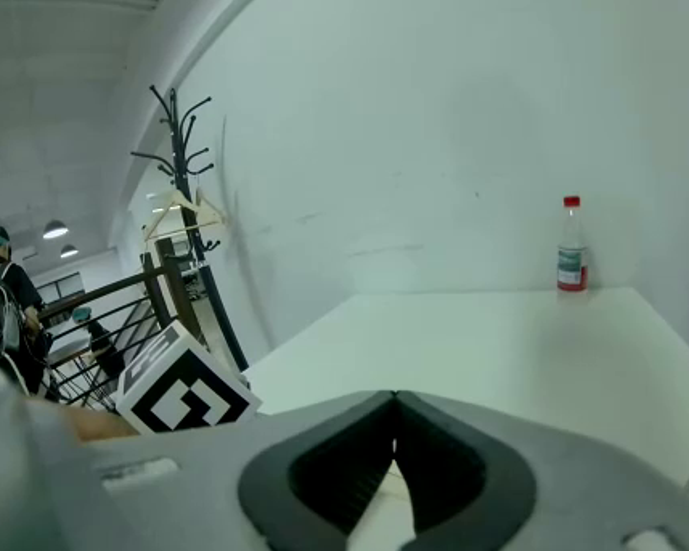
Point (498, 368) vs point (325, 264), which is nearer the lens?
point (498, 368)

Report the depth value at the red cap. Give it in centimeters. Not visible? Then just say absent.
32.8

